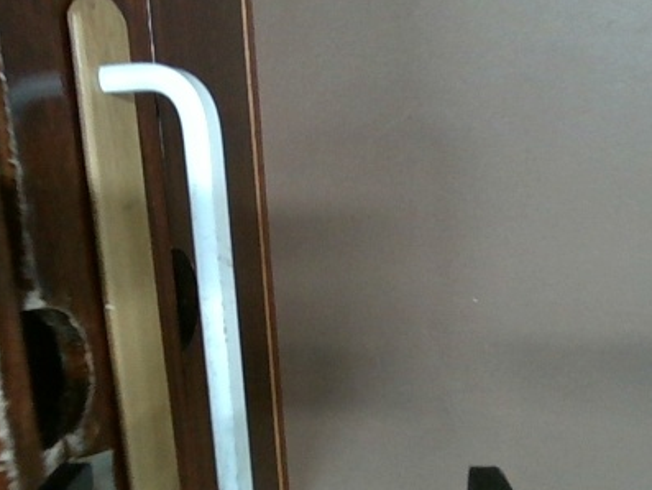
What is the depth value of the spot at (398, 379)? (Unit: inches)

I'd say 14 in.

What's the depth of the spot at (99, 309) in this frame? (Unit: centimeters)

18 cm from the camera.

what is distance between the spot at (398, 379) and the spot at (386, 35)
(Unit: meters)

That's roughly 0.18 m.

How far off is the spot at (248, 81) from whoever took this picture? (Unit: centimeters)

It's 32 cm away.

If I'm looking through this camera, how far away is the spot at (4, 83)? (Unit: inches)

Around 6 in.

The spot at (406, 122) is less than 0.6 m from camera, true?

Yep

